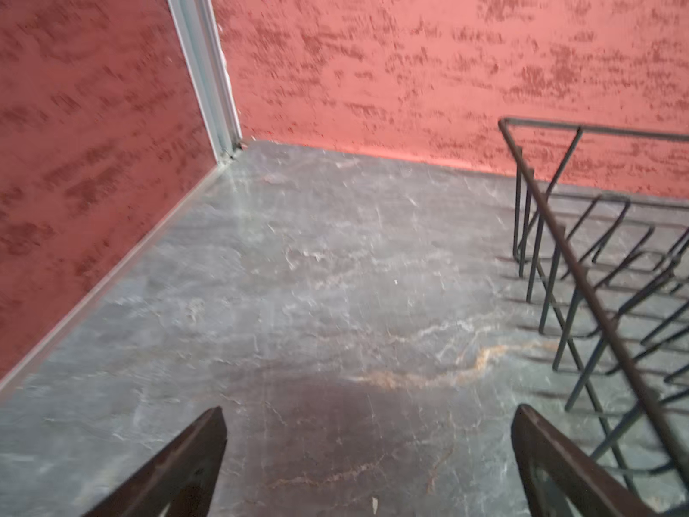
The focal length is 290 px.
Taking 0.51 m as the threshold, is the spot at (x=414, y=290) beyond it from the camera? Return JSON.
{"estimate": false}
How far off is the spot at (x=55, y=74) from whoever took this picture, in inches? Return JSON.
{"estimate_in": 10.2}
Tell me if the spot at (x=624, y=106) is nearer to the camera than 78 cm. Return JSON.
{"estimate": true}
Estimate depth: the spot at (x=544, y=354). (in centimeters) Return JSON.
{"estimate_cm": 21.1}
